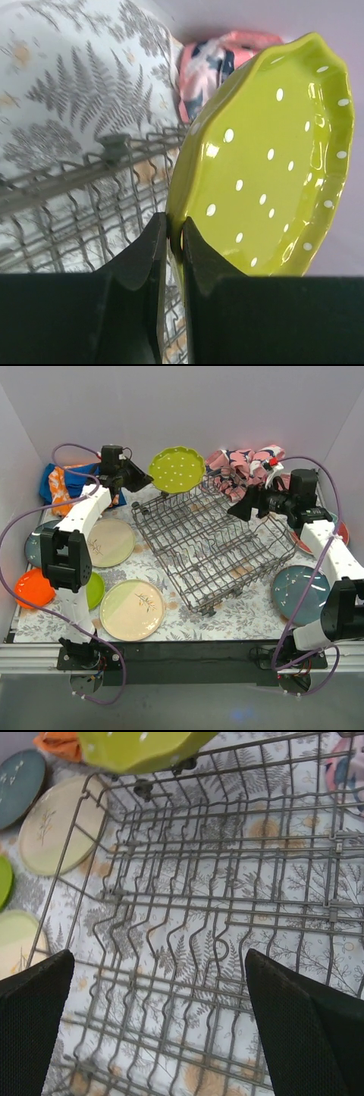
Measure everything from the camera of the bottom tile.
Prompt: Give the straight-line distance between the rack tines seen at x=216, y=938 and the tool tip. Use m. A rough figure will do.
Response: I estimate 0.24 m.

